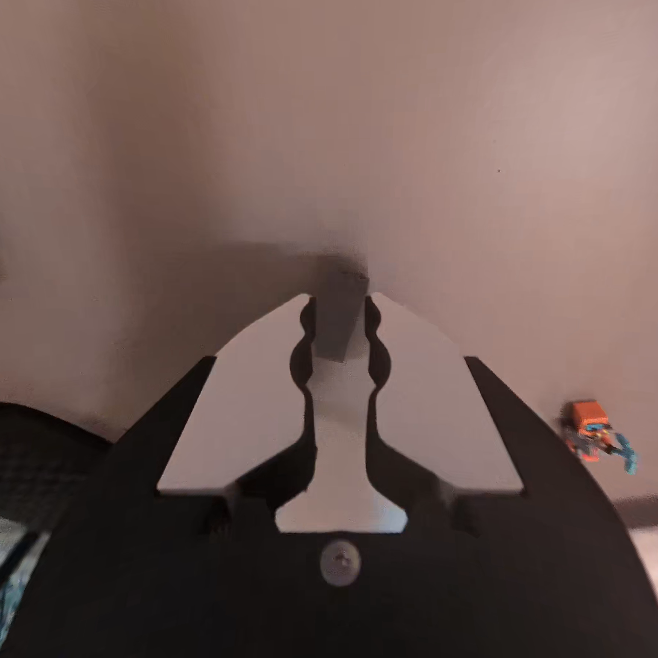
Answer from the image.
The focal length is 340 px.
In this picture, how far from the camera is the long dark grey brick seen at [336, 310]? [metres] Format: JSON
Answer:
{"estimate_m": 0.168}
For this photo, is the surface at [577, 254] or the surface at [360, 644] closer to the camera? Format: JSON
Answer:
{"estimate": "surface at [360, 644]"}
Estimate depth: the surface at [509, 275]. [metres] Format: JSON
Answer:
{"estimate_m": 0.148}
